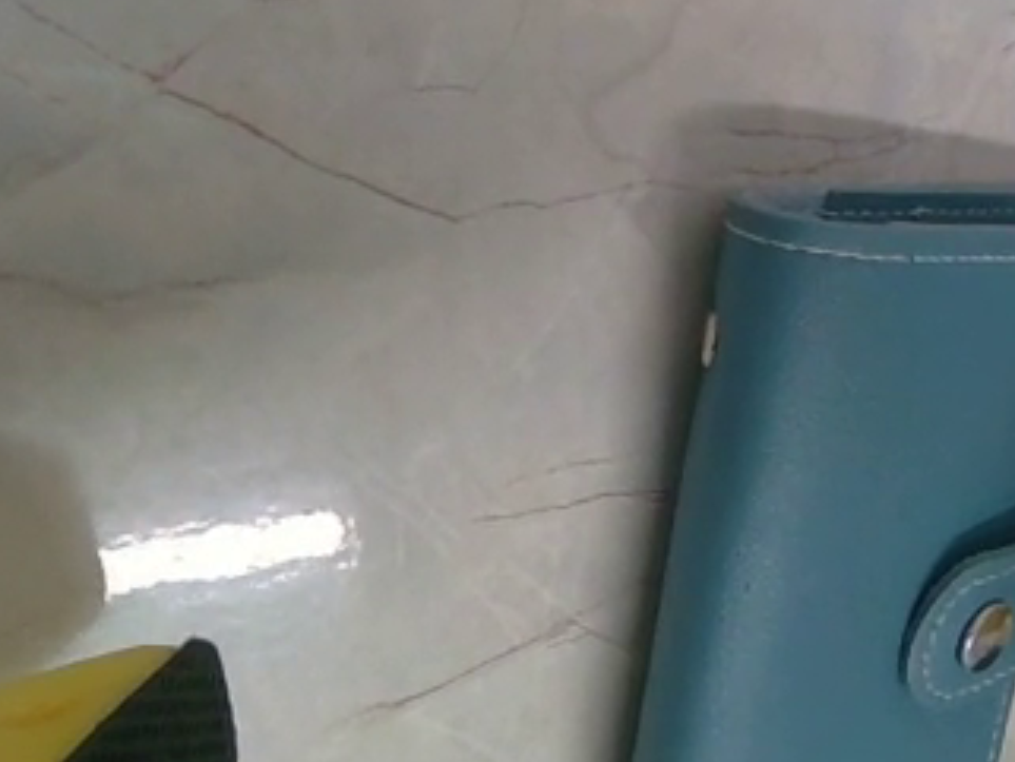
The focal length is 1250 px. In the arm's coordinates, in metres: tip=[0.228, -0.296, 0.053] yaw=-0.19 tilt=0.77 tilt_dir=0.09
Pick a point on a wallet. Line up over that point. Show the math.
Wallet: at (874, 589)
Spot straight below the gripper: (382, 544)
Error right in the picture ≈ 0.053 m
Error up in the picture ≈ -0.018 m
Picture right, in the arm's axes = (cos(yaw), sin(yaw)) = (cos(-0.19), sin(-0.19)) = (0.982, -0.189)
Picture up, in the arm's axes = (-sin(yaw), cos(yaw)) = (0.189, 0.982)
Move = error right × picture right + error up × picture up = 0.053 × (0.982, -0.189) + (-0.018) × (0.189, 0.982) = (0.049, -0.028) m
Target = tip + move = (0.228, -0.296) + (0.049, -0.028) = (0.277, -0.324) m
Distance to move = √(0.049² + (-0.028)²) = 0.056 m
Lined up already (within 0.02 m)? 0.056 ≥ 0.02, so no
